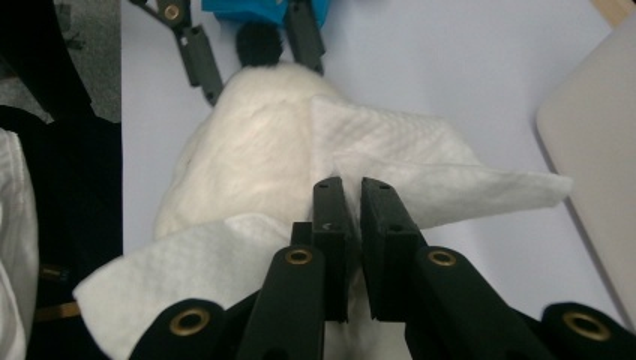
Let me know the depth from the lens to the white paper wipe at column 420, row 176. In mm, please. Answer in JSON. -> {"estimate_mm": 117}
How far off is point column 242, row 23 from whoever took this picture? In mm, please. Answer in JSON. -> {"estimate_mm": 322}
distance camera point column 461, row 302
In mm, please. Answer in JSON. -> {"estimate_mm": 56}
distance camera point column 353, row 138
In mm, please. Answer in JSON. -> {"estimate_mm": 140}
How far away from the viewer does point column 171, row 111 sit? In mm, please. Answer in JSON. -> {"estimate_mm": 276}
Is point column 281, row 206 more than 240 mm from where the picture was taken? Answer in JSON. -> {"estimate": false}
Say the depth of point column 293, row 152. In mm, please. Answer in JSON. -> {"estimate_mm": 151}
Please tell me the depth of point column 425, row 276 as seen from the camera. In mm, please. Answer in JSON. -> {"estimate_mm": 63}
